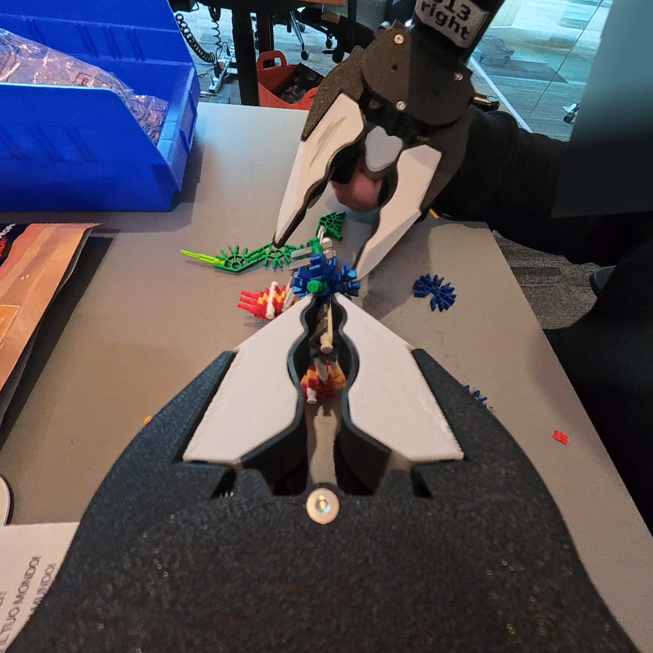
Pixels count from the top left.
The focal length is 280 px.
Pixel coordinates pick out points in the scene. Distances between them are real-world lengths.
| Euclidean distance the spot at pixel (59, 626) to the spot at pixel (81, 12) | 0.482 m |
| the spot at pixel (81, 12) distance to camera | 0.284 m |
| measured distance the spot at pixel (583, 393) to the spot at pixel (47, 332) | 0.450 m |
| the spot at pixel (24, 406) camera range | 0.178 m |
